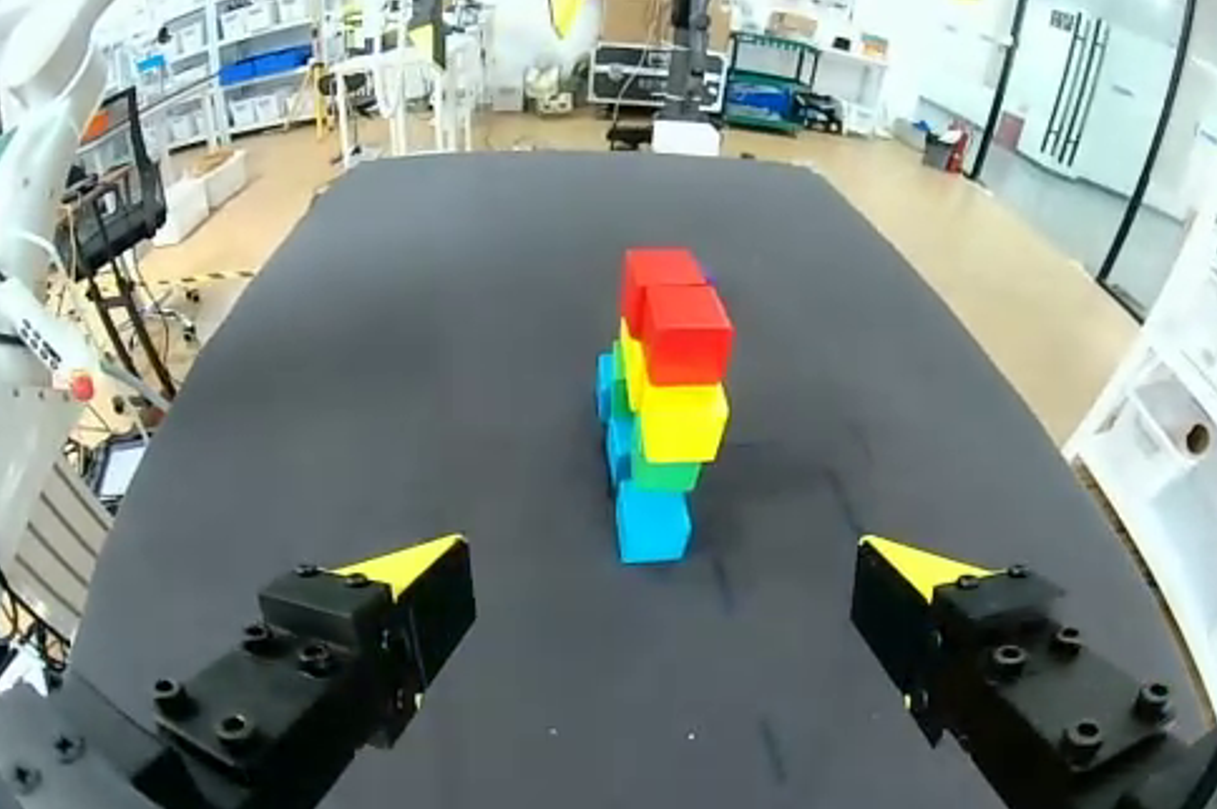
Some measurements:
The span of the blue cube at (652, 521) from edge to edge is 3 cm.
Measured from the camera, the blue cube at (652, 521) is 24 cm away.
